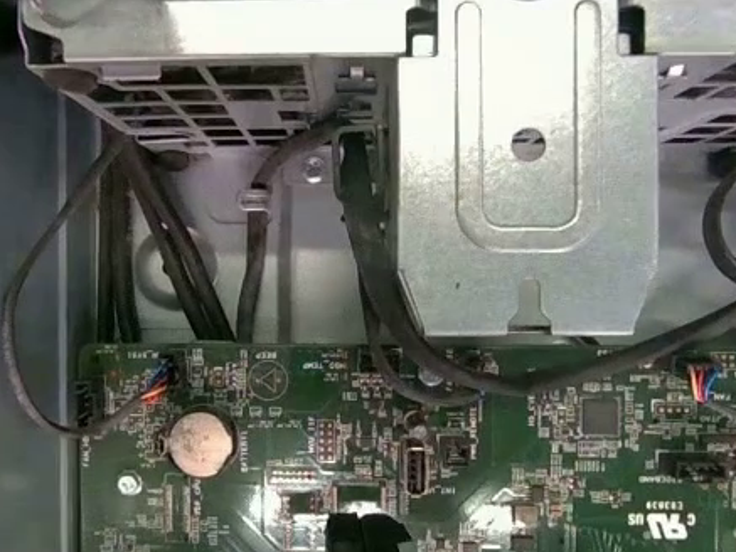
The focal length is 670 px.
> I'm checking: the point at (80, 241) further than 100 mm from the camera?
Yes.
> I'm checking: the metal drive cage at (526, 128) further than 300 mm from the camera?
No.
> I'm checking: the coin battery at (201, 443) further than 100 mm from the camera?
Yes.
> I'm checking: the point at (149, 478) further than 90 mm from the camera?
Yes.
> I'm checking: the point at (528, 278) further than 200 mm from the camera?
No.
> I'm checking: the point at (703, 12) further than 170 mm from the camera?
No.
